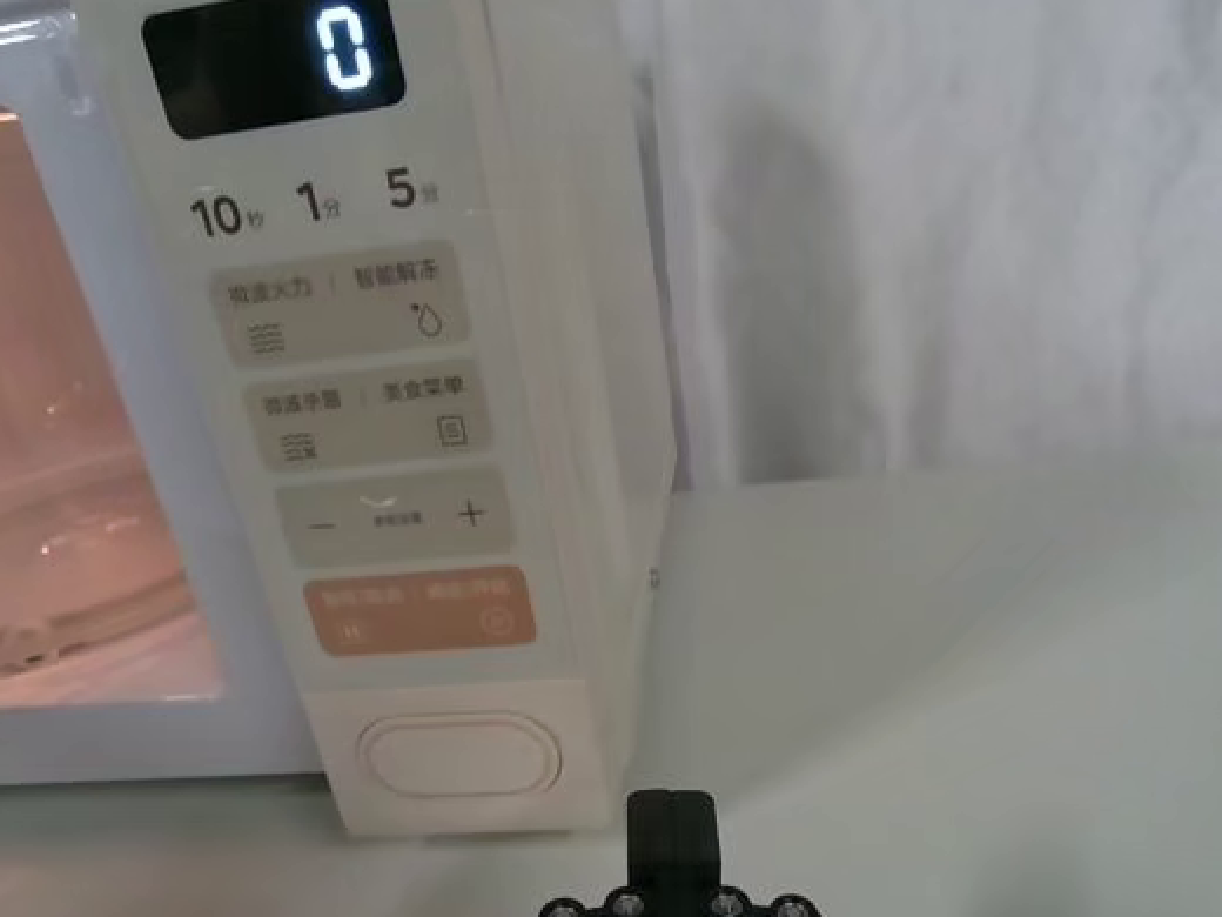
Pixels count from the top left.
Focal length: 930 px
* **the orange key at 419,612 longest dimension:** 6 cm
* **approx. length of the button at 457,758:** 6 cm
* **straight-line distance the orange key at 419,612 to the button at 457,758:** 5 cm
